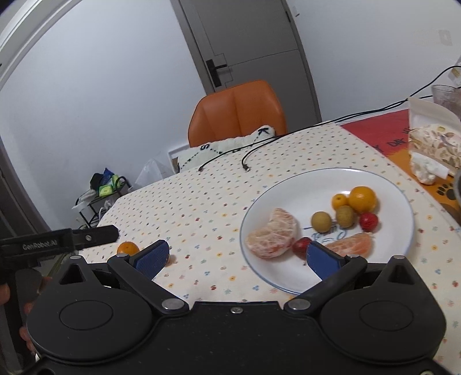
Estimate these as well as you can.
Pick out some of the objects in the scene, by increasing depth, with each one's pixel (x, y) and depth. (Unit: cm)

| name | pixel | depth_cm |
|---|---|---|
| peeled citrus segment | [361, 244] | 18.8 |
| red grape | [368, 221] | 20.9 |
| red grape | [299, 247] | 21.9 |
| orange fruit | [362, 199] | 22.6 |
| peeled citrus segment | [272, 240] | 22.9 |
| orange fruit | [338, 200] | 25.4 |
| white plate | [302, 195] | 30.3 |
| orange fruit | [129, 248] | 31.3 |
| brown leather chair | [239, 110] | 94.7 |
| white plastic bag | [153, 171] | 163.0 |
| black side table | [93, 222] | 191.5 |

